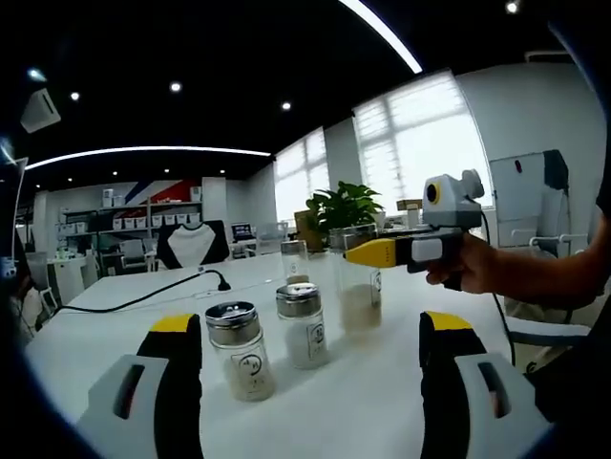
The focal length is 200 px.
Q1. camera to the surface at (323, 127) distance pls
A1. About 10.5 ft.

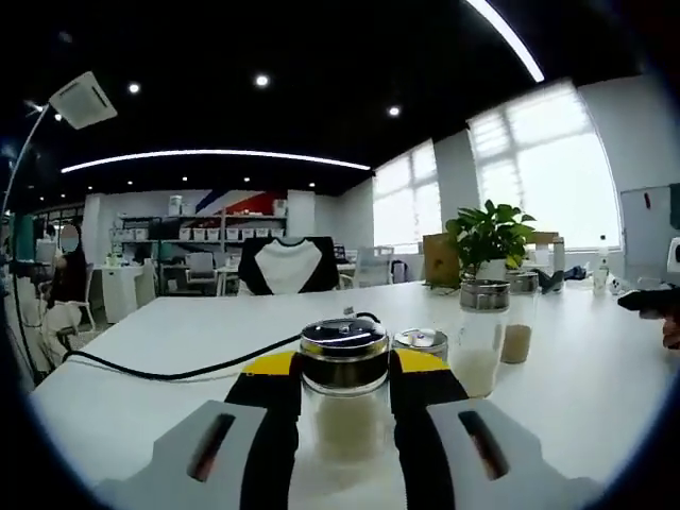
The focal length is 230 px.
Q2. camera to the surface at (432, 199) distance pls
A2. About 9.9 ft.

